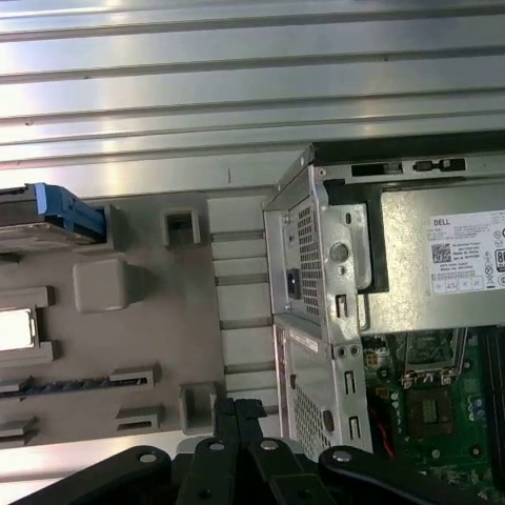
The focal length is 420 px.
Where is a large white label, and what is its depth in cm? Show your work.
Location: (481, 251)
Edge pixels: (486, 212), (492, 288)
Apparent span = sqrt((492 - 486)**2 + (288 - 212)**2) = 76 px
Physical span ~ 4.1 cm
Distance = focal length * physical span / apparent span = 420 * 4.1 / 76 = 22.7 cm
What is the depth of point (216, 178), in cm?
38.1
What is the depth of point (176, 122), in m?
0.383
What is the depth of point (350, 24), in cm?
39.1
